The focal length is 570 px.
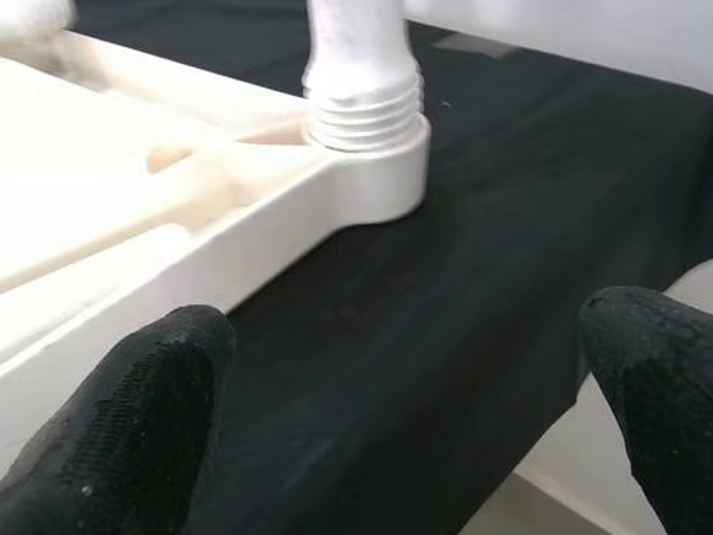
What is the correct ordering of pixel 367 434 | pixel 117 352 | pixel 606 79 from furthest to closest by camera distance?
pixel 606 79 → pixel 367 434 → pixel 117 352

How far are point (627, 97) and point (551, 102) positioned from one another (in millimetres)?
48

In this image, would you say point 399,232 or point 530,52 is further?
point 530,52

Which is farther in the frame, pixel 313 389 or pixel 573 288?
pixel 573 288

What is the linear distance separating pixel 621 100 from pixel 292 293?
0.824 ft

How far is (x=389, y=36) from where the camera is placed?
22.5cm

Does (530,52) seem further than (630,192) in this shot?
Yes

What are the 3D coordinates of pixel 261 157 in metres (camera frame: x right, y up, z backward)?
(-0.042, 0.050, -0.257)

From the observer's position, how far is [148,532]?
0.216 ft

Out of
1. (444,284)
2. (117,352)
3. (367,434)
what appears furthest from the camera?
(444,284)

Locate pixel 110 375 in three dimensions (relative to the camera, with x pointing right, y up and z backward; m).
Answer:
(-0.031, -0.014, -0.073)

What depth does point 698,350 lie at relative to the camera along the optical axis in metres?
0.071

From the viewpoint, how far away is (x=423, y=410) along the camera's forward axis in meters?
0.200

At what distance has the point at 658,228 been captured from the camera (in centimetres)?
30.2

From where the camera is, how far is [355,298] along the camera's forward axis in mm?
223

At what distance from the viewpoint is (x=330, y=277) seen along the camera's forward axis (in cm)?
23.4

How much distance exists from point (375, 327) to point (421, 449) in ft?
0.152

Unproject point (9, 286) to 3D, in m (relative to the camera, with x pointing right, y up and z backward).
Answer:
(-0.117, -0.007, -0.195)

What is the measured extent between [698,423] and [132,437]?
67 millimetres

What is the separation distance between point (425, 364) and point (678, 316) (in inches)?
5.16

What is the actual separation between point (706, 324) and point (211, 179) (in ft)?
0.708

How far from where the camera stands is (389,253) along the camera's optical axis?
0.243 m

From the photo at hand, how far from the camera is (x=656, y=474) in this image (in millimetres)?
76
